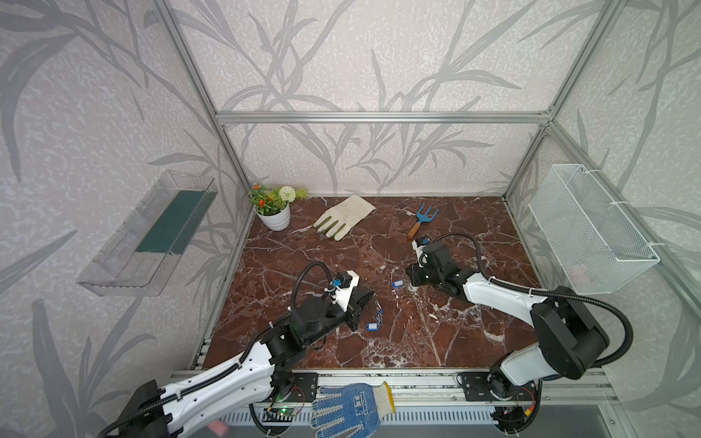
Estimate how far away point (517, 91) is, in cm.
92.9
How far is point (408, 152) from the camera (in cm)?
111.8
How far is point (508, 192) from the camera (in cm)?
125.1
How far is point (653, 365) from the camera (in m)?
0.646
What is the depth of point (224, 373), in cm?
49.3
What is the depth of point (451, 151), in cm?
111.9
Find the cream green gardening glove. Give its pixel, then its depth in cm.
(337, 222), 111.6 cm
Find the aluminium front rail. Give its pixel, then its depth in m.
(422, 400), 0.741 m
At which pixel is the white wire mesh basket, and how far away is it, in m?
(601, 248), 0.640 m
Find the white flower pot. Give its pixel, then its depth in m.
(279, 221), 1.058 m
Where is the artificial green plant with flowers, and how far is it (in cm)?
(268, 202), 100.8 cm
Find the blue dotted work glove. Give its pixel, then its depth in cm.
(365, 401), 72.5 cm
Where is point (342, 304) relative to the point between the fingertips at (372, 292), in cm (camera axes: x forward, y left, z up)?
-7.0, 7.5, -1.0
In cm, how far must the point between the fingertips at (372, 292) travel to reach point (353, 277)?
12.3
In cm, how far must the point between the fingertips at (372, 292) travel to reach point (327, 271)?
17.1
